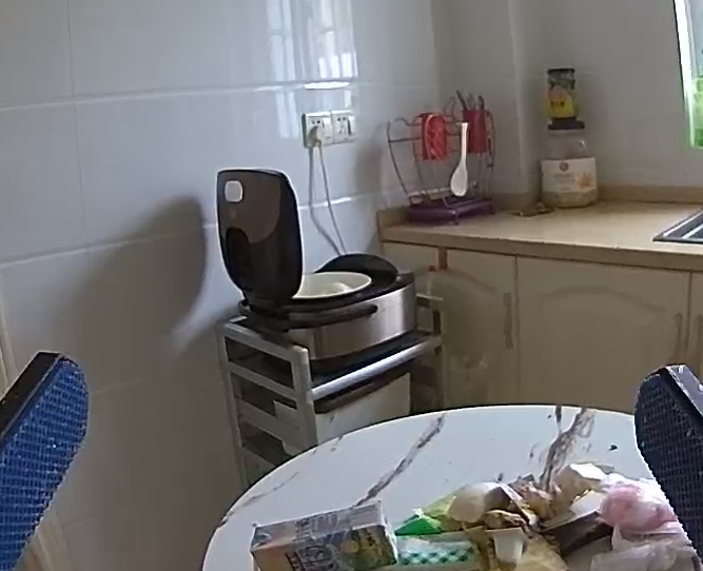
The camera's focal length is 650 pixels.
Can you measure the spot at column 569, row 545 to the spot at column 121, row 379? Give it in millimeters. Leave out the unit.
992
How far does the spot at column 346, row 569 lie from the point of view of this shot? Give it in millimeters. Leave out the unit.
530
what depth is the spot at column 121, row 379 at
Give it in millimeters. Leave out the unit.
1276
